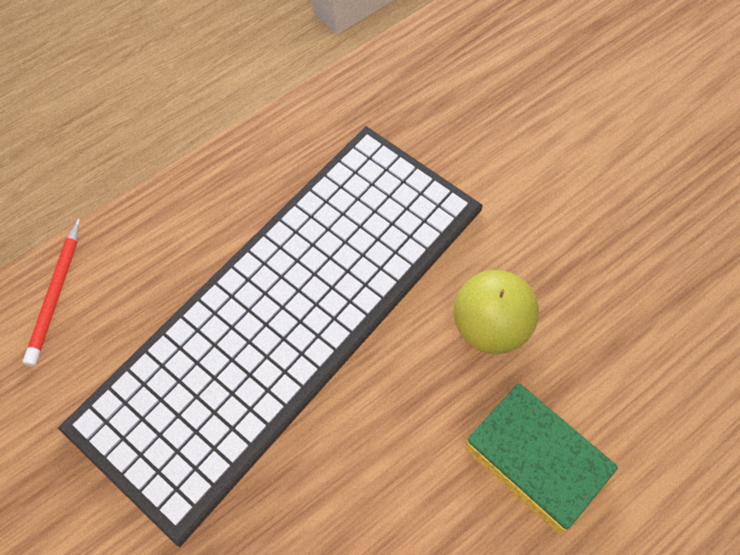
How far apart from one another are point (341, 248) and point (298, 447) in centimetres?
16.3

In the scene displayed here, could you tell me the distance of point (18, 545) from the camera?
1.780ft

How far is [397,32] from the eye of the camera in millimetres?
741

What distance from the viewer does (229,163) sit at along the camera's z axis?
2.231ft

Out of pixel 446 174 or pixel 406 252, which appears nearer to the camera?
pixel 406 252

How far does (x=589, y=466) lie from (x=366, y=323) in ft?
0.640

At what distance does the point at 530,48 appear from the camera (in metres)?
0.729

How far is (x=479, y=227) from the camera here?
64.6 cm

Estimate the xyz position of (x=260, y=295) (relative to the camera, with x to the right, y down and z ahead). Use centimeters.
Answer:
(-8.7, 1.4, 60.5)

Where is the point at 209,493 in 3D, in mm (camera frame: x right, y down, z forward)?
(-115, 155, 541)

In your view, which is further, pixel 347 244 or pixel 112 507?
pixel 347 244

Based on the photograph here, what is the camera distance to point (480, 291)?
558 mm

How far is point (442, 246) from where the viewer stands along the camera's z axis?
623 millimetres

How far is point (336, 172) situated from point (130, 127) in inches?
46.82

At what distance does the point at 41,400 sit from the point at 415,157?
37.0 centimetres

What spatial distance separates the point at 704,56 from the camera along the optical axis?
719mm

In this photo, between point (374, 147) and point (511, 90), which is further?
point (511, 90)

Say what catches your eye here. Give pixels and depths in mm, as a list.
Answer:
- sponge [540,458]: 531 mm
